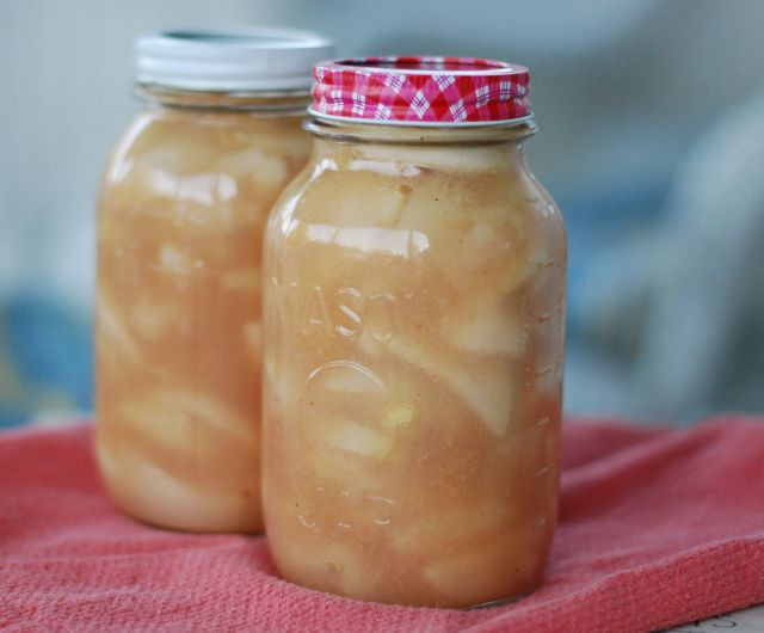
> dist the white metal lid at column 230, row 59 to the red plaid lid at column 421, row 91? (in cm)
Close to 10.4 centimeters.
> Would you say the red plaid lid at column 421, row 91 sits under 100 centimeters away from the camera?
Yep.
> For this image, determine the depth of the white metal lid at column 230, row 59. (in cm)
About 69.3 centimeters.
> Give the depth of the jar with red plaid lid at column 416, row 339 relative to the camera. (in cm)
The jar with red plaid lid at column 416, row 339 sits about 62.8 centimeters away.
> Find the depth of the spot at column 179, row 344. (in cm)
71.0 centimeters or so.
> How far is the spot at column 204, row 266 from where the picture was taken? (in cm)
70.1 centimeters.
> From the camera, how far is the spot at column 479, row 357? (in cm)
Roughly 63.2 centimeters from the viewpoint.
